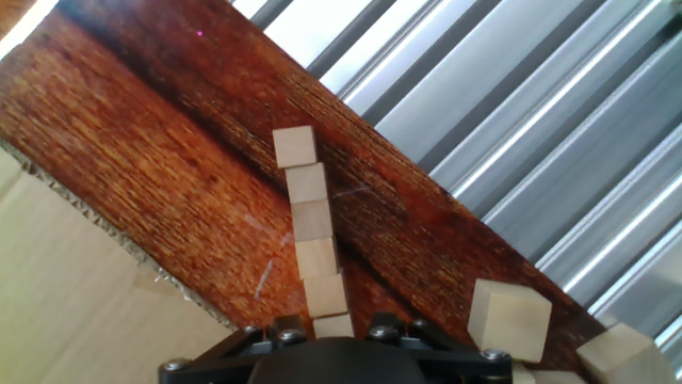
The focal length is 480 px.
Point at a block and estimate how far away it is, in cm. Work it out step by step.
Location: (507, 326)
Endpoints: (470, 313), (547, 328)
Size in pixels = sqrt((547 - 470)**2 + (328 - 313)**2) = 78 px
Actual size ~ 3.8 cm
Depth = focal length * actual size / size in pixels = 480 * 3.8 / 78 = 23.4 cm
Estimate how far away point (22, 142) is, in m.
0.265
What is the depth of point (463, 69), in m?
0.262
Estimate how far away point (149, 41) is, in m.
0.262
